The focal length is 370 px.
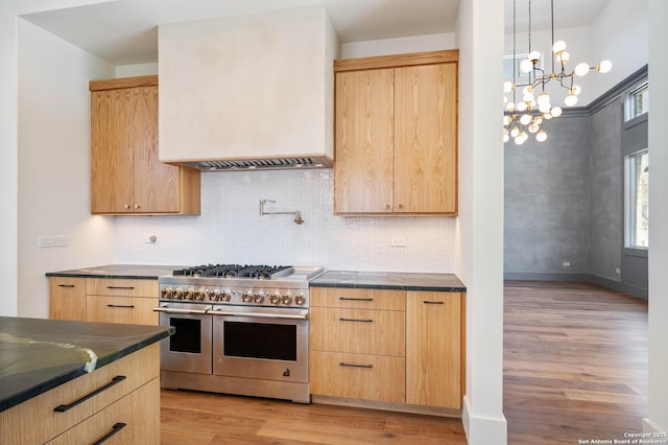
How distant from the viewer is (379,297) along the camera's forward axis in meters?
2.53

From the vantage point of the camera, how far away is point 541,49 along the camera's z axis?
24.1 feet

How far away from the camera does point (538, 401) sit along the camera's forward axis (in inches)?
107

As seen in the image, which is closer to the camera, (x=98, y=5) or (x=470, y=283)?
(x=470, y=283)

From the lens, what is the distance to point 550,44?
7.30 m

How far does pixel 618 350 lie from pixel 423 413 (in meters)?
2.65

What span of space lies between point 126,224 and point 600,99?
28.0ft

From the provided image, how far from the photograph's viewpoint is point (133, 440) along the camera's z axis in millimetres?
1252

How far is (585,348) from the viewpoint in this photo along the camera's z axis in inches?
153

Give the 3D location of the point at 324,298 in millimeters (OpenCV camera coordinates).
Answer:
(-70, 536, 2600)

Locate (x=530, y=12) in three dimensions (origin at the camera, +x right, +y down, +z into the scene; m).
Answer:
(3.43, -3.67, 6.40)

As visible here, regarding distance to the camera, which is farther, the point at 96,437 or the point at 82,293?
the point at 82,293

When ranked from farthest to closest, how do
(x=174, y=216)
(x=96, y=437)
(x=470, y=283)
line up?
(x=174, y=216), (x=470, y=283), (x=96, y=437)

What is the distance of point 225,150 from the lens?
288 cm

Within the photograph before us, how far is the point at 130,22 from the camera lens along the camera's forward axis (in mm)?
2945

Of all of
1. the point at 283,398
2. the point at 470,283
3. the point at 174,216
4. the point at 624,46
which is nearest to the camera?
the point at 470,283

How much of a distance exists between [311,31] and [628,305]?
20.4 ft

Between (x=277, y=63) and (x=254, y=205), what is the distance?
4.10 ft

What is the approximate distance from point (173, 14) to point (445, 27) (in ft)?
7.12

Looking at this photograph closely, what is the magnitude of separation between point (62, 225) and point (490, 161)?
11.3 ft

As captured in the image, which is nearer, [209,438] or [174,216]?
[209,438]

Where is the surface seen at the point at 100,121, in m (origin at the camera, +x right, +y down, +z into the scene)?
(-2.15, -0.93, 3.38)

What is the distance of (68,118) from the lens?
321 centimetres
